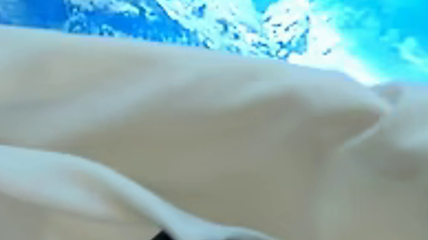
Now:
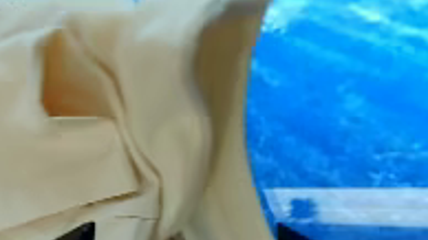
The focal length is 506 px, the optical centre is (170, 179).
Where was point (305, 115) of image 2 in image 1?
out of view
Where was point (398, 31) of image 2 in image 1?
out of view
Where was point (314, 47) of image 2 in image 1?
out of view
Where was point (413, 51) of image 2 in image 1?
out of view
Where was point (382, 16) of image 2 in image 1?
out of view
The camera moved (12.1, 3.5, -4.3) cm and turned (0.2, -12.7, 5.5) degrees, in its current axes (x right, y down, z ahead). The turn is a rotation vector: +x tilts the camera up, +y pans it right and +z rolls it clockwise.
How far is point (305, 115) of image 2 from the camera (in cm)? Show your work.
Same point in image 1: out of view, so can't triangulate
Depth by eye ~ 23.8 cm
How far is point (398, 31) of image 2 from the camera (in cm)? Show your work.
Same point in image 1: out of view, so can't triangulate
Depth by eye ~ 21.6 cm
